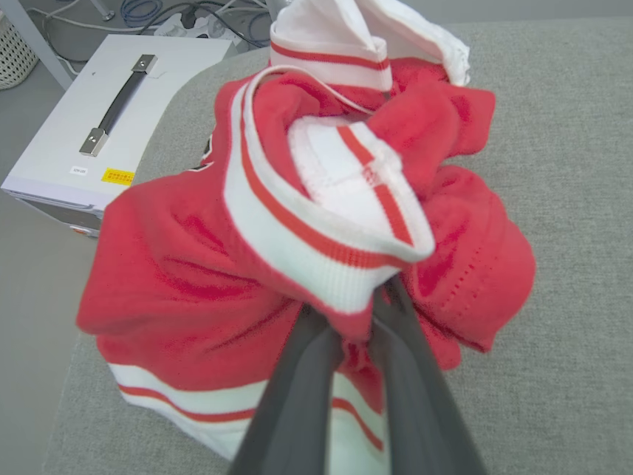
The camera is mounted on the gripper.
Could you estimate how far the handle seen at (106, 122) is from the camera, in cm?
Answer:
The z-distance from the camera to the handle seen at (106, 122) is 55.2 cm.
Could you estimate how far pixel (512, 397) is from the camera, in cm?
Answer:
The z-distance from the camera to pixel (512, 397) is 14.1 cm.
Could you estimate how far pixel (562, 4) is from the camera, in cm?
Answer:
The z-distance from the camera to pixel (562, 4) is 41.0 cm.
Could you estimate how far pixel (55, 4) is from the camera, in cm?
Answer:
The z-distance from the camera to pixel (55, 4) is 107.8 cm.
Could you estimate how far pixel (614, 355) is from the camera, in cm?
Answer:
The z-distance from the camera to pixel (614, 355) is 13.8 cm.
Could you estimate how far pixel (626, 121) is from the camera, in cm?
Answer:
The z-distance from the camera to pixel (626, 121) is 18.0 cm.
